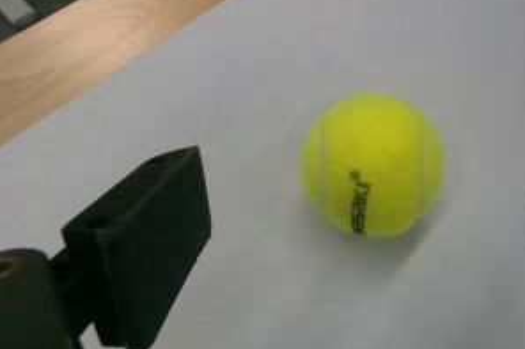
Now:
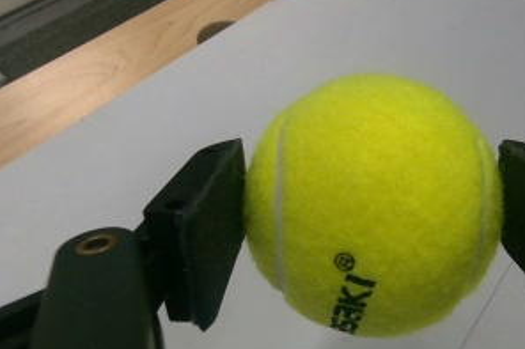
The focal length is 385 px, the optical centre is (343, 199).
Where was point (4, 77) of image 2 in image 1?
[34, 10]
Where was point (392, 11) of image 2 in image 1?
out of view
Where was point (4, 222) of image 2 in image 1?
[31, 193]
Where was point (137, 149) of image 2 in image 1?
[176, 113]
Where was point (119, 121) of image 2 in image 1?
[156, 77]
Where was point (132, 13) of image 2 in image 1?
out of view
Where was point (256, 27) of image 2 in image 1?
out of view
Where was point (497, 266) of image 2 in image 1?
out of view
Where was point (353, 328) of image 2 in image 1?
on the gripper
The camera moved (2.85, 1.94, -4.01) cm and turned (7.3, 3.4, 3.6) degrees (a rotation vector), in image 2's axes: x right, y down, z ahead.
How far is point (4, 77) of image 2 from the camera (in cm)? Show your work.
Same point in image 1: (34, 10)
Lens distortion: small
Without the rotation = (34, 10) rotated by (-7.3, -3.4, -3.6) degrees = (2, 80)
Parallax in y = 80 − 77 = 3 px, too small to triangulate
Estimated depth ≈ 112.7 cm
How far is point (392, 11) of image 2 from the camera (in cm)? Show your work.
Same point in image 1: out of view, so can't triangulate
Estimated depth ≈ 36.8 cm
